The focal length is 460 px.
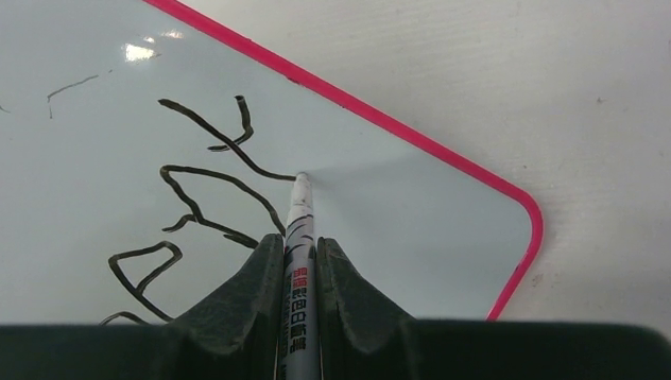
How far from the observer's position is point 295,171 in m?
0.200

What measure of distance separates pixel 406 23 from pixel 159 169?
179mm

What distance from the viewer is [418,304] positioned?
0.700ft

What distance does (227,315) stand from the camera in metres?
0.081

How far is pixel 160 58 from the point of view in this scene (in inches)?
7.34

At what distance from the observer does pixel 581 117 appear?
9.59 inches

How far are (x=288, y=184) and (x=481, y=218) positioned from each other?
8.6cm

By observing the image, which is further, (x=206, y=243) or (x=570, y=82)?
(x=570, y=82)

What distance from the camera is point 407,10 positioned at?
290 millimetres

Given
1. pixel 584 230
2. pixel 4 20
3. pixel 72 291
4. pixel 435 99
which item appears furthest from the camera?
pixel 435 99

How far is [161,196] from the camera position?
19.9cm

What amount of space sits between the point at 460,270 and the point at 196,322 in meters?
0.155

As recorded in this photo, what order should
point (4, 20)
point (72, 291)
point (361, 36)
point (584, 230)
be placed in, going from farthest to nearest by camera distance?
point (361, 36)
point (584, 230)
point (72, 291)
point (4, 20)

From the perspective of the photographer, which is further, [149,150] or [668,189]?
[668,189]

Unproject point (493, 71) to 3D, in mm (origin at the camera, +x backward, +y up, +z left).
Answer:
(-264, 67, -88)

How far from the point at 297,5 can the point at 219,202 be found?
0.186 meters

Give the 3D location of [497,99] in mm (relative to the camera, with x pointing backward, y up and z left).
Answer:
(-262, 51, -90)

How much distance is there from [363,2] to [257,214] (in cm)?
17.6

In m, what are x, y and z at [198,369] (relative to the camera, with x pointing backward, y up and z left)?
(-0.040, -0.016, 0.012)

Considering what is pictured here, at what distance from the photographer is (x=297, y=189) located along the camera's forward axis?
175mm

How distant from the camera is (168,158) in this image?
19.5 centimetres

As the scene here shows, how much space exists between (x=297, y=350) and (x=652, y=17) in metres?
0.244
